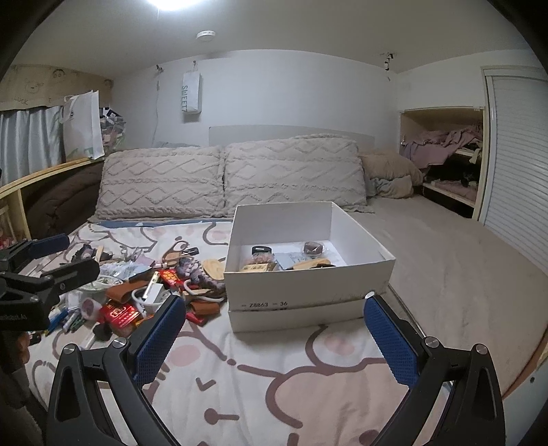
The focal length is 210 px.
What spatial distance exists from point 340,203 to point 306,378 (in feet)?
2.571

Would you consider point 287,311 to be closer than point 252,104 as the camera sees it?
Yes

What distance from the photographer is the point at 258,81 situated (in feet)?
3.594

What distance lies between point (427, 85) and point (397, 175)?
692 mm

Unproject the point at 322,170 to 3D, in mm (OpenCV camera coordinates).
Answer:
(211, -298, 912)

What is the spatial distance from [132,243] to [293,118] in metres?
1.174

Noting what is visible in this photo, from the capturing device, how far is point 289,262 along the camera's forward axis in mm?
466

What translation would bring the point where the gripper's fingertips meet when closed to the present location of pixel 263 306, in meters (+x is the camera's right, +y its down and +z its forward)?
(-0.019, 0.064, 0.164)

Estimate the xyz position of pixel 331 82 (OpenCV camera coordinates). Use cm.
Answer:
(37.3, -104.3, 111.9)

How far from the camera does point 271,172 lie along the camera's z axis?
899 millimetres

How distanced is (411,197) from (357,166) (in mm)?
475

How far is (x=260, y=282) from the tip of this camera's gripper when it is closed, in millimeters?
148

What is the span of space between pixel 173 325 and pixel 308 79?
4.944 feet

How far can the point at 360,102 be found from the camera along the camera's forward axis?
1.185 m

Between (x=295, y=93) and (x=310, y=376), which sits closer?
(x=310, y=376)

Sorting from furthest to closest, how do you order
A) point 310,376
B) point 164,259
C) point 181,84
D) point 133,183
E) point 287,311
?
point 181,84
point 133,183
point 164,259
point 287,311
point 310,376

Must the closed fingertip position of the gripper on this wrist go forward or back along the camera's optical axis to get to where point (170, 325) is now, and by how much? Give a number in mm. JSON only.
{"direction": "back", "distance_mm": 45}

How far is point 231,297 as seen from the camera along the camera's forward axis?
0.926 feet

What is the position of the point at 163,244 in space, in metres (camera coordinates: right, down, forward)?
(-0.333, 0.024, 0.567)

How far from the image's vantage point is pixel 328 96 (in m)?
1.166

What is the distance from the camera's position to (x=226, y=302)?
37.2 centimetres

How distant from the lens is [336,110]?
3.975 feet

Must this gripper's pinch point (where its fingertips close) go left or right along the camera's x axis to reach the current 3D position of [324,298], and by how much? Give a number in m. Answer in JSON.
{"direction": "right", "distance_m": 0.071}

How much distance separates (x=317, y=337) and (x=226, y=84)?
4.703 ft

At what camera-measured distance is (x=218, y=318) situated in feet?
1.086

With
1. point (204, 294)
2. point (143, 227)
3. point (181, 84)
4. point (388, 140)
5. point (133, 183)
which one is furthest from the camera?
point (388, 140)

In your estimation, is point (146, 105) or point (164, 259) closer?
point (164, 259)
